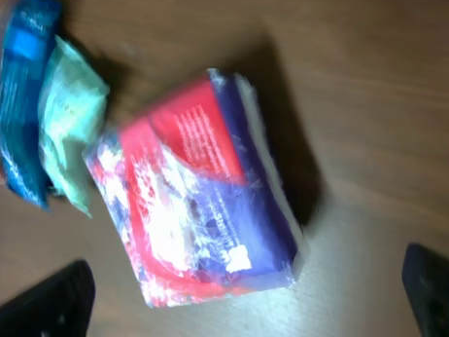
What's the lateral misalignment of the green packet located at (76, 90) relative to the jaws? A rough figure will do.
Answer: 12 centimetres left
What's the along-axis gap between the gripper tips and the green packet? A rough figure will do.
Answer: approximately 16 centimetres
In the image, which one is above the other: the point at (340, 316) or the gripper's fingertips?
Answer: the gripper's fingertips
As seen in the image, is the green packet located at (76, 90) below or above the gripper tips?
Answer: above
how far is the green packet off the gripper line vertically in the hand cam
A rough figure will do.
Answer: 2 centimetres up
